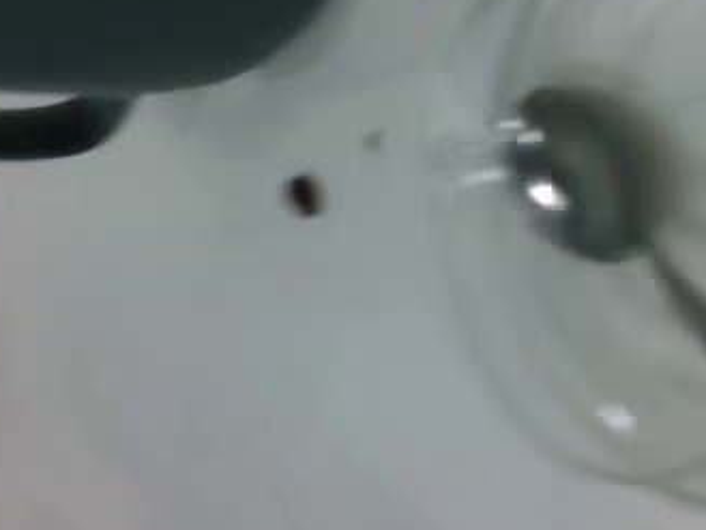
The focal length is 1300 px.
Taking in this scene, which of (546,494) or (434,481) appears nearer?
(546,494)

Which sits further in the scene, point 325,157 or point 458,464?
point 325,157

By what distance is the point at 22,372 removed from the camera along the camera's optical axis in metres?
0.47

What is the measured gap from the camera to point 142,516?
1.281ft

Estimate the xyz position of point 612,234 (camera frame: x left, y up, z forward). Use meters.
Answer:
(-0.041, 0.005, 0.203)

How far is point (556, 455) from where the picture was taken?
223 mm

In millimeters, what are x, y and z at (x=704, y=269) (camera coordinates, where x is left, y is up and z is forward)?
(-51, -1, 188)

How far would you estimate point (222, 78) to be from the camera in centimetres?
27.3

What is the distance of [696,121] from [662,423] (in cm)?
4.8

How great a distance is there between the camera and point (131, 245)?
1.221 feet

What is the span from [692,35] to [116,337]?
24.5 cm

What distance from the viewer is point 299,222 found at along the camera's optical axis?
289mm

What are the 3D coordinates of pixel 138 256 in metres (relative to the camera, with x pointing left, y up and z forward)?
(0.060, 0.003, 0.370)

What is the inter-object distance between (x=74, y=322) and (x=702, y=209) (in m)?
0.27

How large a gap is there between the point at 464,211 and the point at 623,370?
4.6 cm

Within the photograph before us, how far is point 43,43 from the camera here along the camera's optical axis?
0.771 ft

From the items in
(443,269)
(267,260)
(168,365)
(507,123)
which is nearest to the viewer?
(507,123)

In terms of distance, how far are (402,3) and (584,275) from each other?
0.222ft

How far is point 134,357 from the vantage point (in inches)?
15.00

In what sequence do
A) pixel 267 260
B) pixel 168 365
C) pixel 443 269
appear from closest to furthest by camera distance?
1. pixel 443 269
2. pixel 267 260
3. pixel 168 365

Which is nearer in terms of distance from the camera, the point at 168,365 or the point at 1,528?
the point at 168,365

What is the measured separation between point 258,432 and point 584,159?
0.14 m

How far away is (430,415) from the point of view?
0.835 feet
